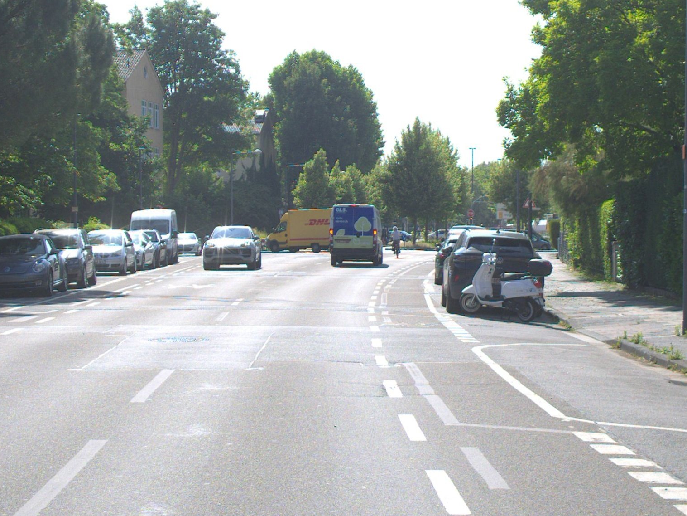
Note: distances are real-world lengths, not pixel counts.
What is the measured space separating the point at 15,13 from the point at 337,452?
30.0 m

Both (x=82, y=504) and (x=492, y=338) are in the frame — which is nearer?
(x=82, y=504)

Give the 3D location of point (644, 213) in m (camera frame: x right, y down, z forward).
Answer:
(7.24, -1.05, 37.43)

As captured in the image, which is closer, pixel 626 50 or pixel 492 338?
pixel 492 338

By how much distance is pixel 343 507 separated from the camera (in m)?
8.32

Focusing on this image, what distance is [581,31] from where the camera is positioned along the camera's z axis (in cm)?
3547

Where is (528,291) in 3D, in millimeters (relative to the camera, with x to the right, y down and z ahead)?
(3294, 590, 27706)

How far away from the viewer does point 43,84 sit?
129 feet

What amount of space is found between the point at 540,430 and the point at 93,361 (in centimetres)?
683

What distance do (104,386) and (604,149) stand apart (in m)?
28.2

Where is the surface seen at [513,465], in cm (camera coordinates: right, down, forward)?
(109, 132, 997)

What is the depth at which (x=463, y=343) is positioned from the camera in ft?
68.7

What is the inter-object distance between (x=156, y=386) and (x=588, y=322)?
14.2 metres

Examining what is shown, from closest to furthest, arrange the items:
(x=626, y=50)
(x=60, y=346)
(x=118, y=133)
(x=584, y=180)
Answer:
1. (x=60, y=346)
2. (x=626, y=50)
3. (x=584, y=180)
4. (x=118, y=133)

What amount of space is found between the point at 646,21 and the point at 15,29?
15.8m

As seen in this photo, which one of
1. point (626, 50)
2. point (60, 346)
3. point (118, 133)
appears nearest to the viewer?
point (60, 346)

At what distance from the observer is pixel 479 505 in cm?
849

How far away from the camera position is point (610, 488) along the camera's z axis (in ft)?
30.4

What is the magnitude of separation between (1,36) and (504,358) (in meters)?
21.9

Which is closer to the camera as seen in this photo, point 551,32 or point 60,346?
point 60,346

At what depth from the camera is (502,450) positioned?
35.2 ft

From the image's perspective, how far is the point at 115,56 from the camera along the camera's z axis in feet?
136

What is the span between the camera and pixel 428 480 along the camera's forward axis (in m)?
9.27
